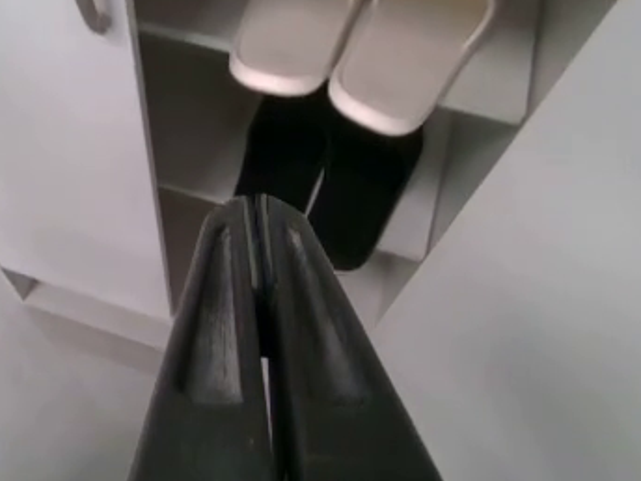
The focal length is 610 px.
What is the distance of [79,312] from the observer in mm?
948

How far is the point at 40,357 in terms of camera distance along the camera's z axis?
3.038 ft

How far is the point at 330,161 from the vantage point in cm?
66.4

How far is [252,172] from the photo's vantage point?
67.1 cm

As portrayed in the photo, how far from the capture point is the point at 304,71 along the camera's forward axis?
461 mm

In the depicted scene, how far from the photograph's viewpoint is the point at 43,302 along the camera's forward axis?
94.5 cm

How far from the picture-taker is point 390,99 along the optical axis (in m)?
0.464

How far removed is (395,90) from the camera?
466 millimetres

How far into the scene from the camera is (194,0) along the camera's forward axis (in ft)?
1.682
